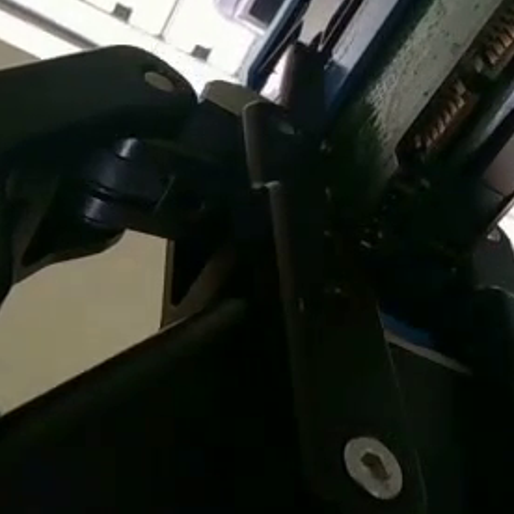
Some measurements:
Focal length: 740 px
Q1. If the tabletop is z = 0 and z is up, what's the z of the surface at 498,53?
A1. 23.6 cm

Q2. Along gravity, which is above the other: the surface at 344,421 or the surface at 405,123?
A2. the surface at 344,421

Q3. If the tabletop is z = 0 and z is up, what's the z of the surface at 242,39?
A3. 0.0 cm

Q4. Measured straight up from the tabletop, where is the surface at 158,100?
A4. 23.5 cm

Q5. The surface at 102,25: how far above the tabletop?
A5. 0.0 cm

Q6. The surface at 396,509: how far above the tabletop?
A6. 28.9 cm

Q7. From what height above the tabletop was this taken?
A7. 32.7 cm

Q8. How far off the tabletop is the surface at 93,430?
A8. 28.4 cm

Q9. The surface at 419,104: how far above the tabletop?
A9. 23.3 cm

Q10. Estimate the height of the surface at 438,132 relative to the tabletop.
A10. 23.7 cm

